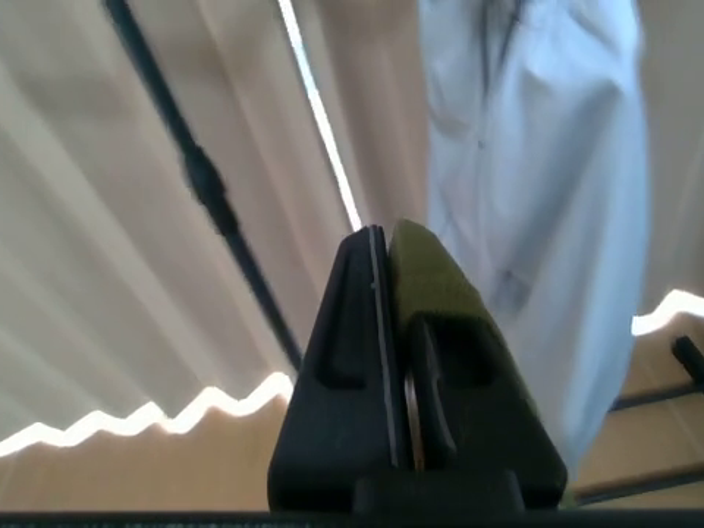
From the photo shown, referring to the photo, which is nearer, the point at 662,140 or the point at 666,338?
the point at 662,140

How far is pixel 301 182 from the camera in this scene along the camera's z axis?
27.27 inches

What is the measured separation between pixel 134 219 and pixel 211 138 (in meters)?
0.182

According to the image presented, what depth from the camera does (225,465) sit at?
1060mm

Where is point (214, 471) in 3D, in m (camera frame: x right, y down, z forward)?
(-0.305, 0.463, 1.056)

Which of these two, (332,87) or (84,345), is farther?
(84,345)

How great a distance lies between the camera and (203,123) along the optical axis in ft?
2.097

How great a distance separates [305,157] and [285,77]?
0.116 m

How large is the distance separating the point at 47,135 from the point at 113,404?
676mm

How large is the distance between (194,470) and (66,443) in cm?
39.2

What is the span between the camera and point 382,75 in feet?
1.993

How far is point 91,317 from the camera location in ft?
2.841

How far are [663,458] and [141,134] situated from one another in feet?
3.336

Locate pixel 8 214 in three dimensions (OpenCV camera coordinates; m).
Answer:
(-0.514, -0.074, 0.704)

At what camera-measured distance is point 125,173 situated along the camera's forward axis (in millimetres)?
659

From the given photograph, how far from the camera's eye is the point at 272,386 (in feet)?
3.425

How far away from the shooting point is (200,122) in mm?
639

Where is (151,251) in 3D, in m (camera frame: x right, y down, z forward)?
(-0.320, -0.020, 0.762)

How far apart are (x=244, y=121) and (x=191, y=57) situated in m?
0.098

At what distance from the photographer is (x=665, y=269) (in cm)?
86.3

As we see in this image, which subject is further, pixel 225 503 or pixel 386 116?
pixel 225 503
